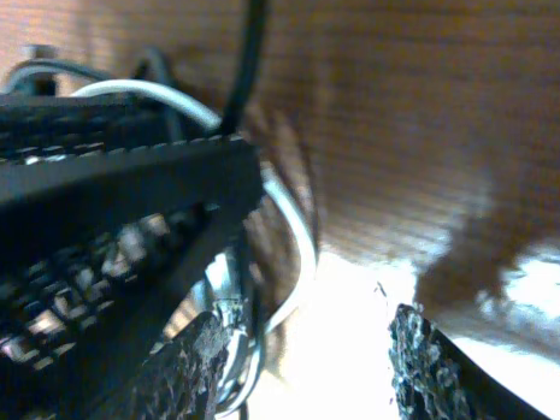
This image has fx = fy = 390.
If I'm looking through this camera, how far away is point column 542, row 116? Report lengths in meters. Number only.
0.064

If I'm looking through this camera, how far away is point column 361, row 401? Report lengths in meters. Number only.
0.122

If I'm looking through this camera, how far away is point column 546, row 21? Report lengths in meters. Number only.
0.060

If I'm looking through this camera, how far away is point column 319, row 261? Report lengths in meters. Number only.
0.113

